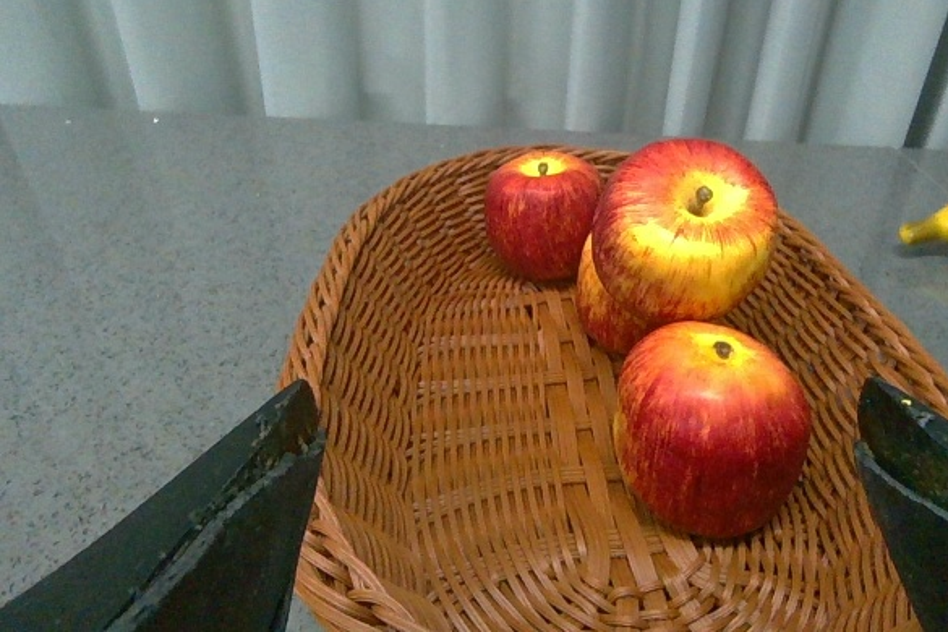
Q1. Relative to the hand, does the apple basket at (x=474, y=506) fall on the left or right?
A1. left

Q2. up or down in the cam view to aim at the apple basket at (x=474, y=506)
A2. down

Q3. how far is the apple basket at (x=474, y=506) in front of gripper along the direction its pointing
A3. approx. 86 millimetres

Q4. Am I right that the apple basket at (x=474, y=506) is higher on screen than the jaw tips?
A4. no

